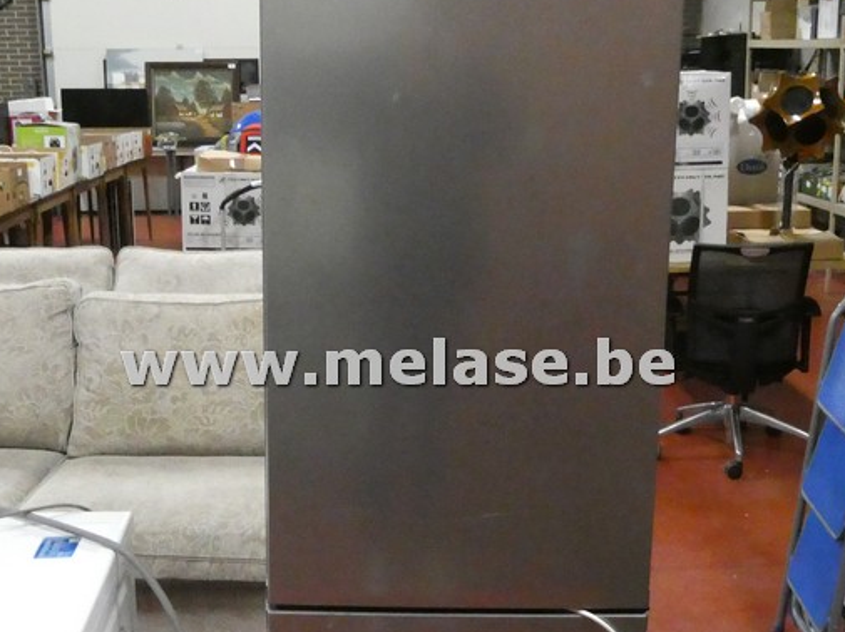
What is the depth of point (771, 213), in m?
5.806
